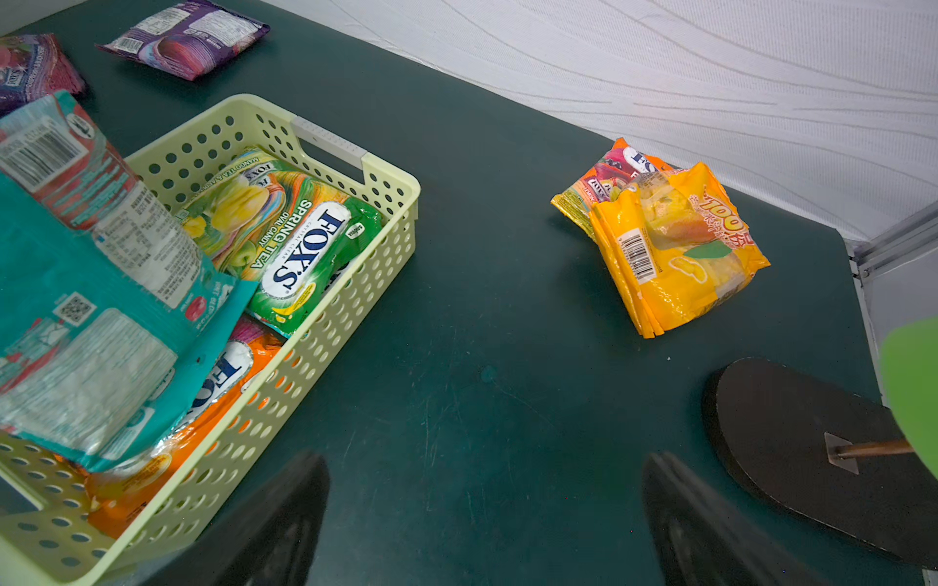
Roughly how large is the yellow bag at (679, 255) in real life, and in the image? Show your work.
Physical size ≈ 14.3 cm
Endpoints: (635, 180), (710, 308)
Apparent size = sqrt((710 - 635)^2 + (308 - 180)^2) = 148 px
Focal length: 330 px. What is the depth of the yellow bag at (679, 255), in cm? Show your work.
Distance = focal length * physical size / apparent size = 330 * 14.3 / 148 = 31.9 cm
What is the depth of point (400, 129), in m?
0.458
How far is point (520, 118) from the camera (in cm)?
50.6
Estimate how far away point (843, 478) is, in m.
0.283
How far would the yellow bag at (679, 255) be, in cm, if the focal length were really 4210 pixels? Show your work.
Distance = focal length * physical size / apparent size = 4210 * 14.3 / 148 = 406.8 cm
